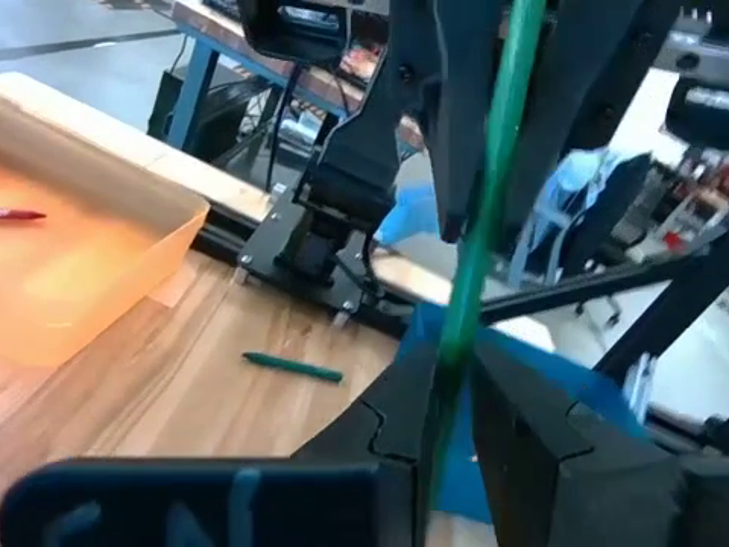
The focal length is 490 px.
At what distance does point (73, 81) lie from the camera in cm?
243.8

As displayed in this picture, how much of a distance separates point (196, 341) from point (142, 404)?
0.079 metres

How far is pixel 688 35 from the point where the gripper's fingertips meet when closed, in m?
0.128

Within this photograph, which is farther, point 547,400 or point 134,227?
point 134,227

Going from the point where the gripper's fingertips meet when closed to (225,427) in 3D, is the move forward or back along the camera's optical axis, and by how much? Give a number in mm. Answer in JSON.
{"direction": "forward", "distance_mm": 257}

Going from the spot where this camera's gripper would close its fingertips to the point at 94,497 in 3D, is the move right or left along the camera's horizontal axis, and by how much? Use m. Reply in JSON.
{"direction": "left", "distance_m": 0.040}

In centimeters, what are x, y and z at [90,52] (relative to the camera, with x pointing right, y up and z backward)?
(-147.4, 119.8, -282.1)

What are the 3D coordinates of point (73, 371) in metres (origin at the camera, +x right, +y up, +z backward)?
(-0.196, -0.067, -0.353)

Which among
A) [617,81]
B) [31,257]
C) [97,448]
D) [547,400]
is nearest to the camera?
[547,400]

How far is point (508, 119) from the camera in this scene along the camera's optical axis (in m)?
0.117

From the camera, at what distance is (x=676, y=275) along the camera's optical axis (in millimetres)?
451

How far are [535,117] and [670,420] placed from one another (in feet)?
2.147

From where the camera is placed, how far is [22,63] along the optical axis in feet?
7.754

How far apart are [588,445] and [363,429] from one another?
2.9cm

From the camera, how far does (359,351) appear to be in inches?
19.69

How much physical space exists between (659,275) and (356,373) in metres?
0.311

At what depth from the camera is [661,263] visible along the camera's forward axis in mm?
448

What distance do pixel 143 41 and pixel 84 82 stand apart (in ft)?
3.588

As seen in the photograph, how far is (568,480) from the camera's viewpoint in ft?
0.185

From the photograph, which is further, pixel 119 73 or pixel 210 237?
pixel 119 73

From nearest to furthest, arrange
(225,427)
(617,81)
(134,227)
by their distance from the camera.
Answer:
(617,81), (225,427), (134,227)

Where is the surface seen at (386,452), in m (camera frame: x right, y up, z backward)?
(0.003, -0.022, -0.060)

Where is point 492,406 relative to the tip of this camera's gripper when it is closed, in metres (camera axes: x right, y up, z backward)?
(0.001, -0.003, 0.023)

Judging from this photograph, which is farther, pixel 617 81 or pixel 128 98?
pixel 128 98

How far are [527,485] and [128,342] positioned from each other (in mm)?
382

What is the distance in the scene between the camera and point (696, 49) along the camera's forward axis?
0.462 feet

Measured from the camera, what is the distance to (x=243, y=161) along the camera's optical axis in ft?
8.098
